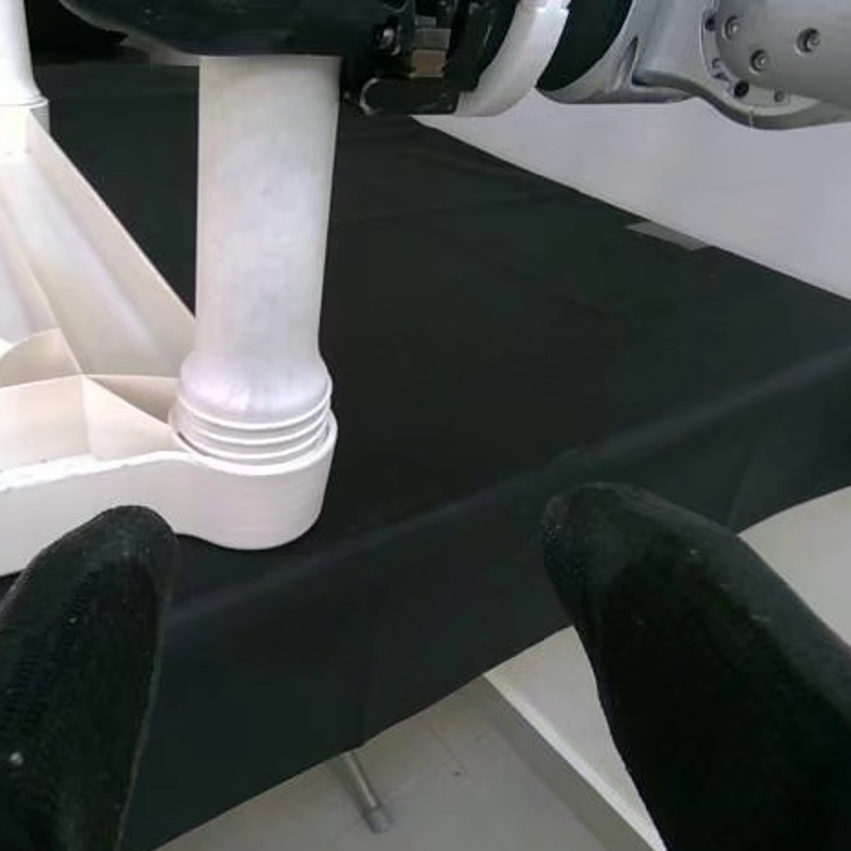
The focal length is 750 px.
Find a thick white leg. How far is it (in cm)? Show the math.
Pixel: (256, 382)
Opposite edges: (250, 463), (262, 59)
Size in pixels = sqrt((262 - 250)^2 + (463 - 59)^2) = 404 px
True size ≈ 10.7 cm
Distance = focal length * true size / size in pixels = 750 * 10.7 / 404 = 19.9 cm
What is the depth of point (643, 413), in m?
0.357
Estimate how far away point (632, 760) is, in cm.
8.0
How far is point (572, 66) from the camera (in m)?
0.214
